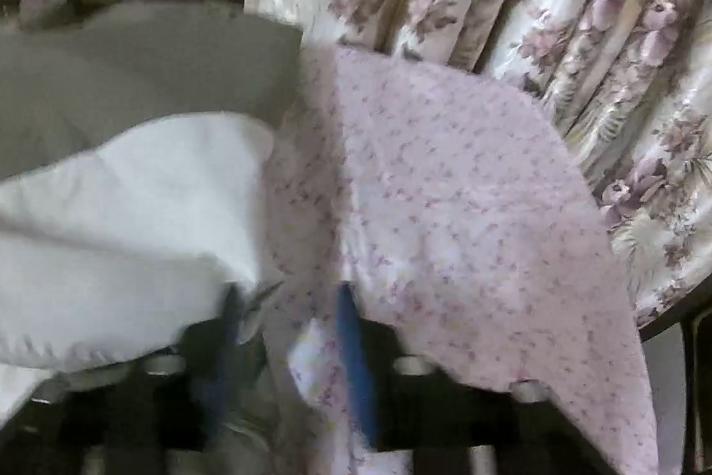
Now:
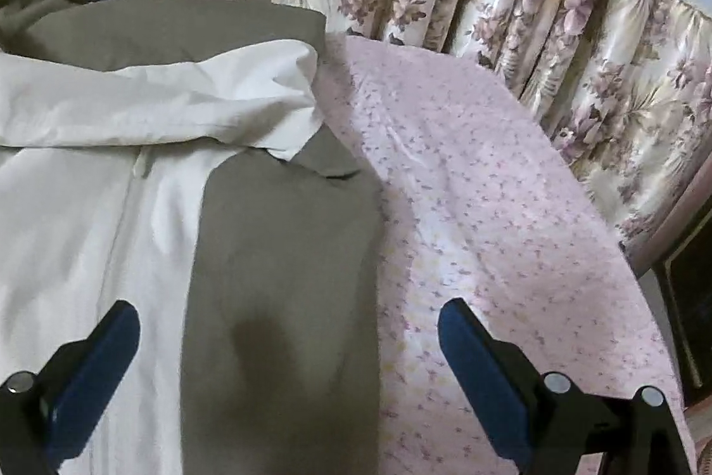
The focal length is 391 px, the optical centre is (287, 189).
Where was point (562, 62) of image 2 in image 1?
[632, 99]
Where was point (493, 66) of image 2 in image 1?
[542, 94]
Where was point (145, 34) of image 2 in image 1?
[7, 95]
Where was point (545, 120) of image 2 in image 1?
[595, 166]
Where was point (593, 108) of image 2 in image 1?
[660, 163]
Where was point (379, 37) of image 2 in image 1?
[387, 48]
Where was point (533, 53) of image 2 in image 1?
[595, 79]
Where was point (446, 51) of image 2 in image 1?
[480, 69]
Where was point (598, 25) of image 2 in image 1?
[681, 55]
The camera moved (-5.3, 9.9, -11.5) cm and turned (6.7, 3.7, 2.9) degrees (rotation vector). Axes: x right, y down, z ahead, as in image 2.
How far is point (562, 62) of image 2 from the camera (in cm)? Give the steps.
Match in image 1: (632, 99)
Lens distortion: too large to triangulate
Depth ~ 41.5 cm
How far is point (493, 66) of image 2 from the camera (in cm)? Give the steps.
Match in image 1: (542, 94)
Lens distortion: too large to triangulate
Depth ~ 46.4 cm
